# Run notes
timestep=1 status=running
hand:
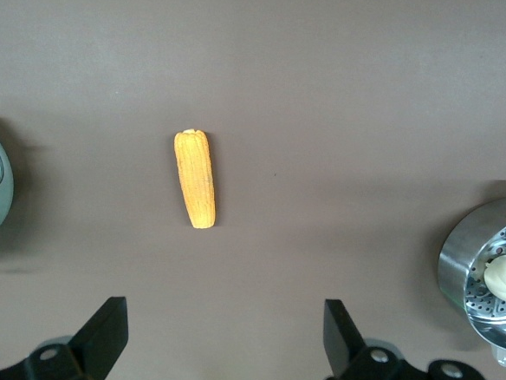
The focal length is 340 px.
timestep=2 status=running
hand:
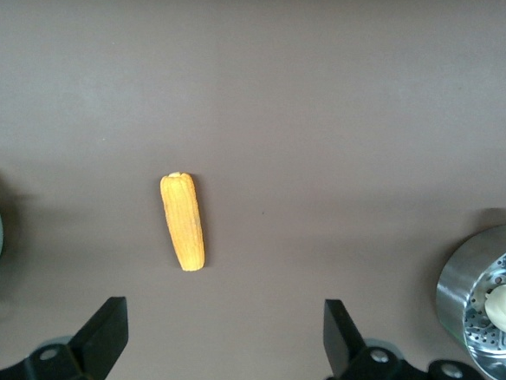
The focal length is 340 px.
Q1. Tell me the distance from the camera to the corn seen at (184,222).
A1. 49.9cm

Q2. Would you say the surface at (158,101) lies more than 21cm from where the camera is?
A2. Yes

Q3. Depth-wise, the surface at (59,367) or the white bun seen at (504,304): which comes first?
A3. The surface at (59,367)

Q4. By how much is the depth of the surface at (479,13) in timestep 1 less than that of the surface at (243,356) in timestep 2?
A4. 10.0cm

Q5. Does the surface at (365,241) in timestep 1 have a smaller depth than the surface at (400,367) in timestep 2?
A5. No

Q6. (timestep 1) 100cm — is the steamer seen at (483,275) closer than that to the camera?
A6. Yes

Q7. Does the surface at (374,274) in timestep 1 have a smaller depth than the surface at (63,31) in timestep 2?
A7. No

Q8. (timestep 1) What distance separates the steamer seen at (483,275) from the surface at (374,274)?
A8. 18.9cm

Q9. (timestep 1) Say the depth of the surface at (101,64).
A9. 50.0cm

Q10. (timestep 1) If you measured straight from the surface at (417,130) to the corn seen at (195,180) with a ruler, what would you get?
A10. 35.5cm

